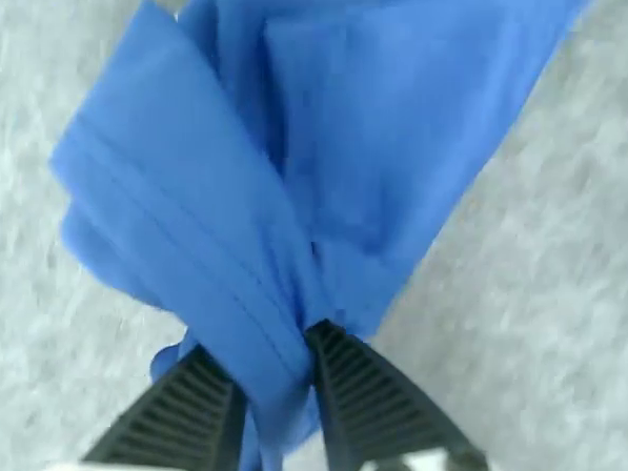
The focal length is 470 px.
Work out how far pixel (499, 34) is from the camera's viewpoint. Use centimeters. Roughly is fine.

16 centimeters

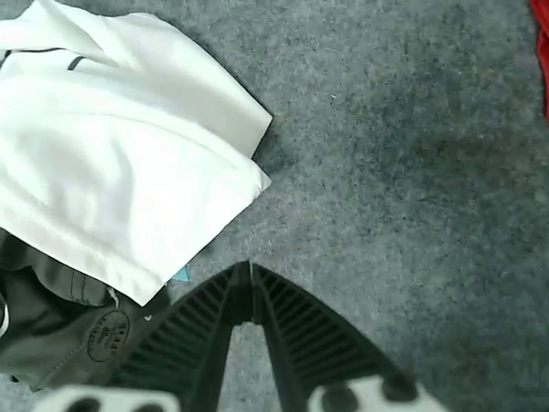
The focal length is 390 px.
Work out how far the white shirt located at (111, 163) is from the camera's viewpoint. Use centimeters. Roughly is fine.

19 centimeters

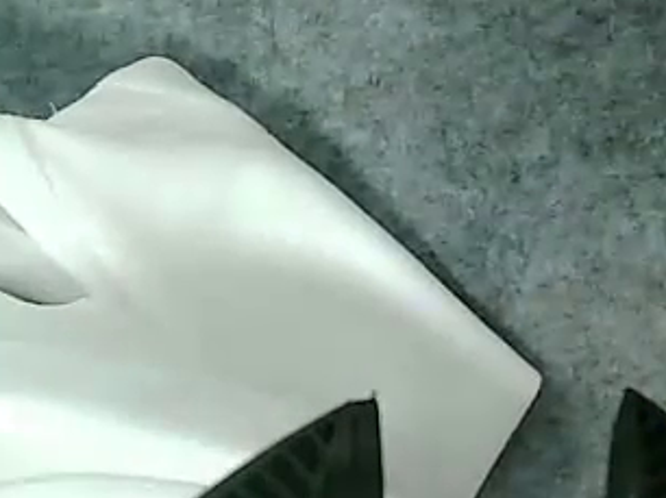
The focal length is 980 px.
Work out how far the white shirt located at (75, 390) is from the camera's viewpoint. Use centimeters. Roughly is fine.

18 centimeters

